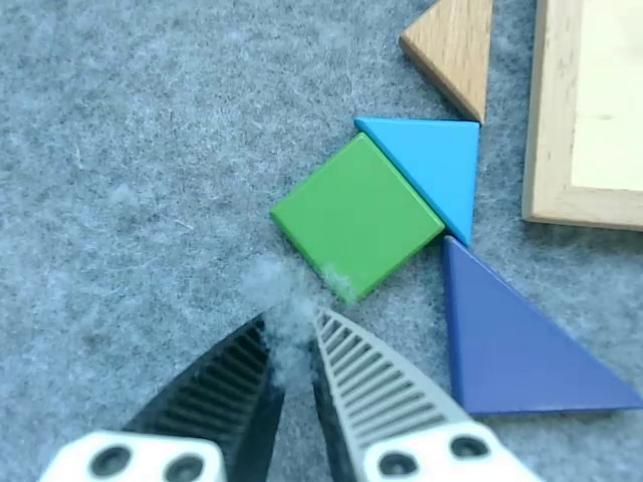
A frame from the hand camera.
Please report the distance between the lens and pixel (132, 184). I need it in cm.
13.6 centimetres
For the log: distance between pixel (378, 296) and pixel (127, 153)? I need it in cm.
8.6 centimetres
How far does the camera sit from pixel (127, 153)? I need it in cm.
13.7 centimetres
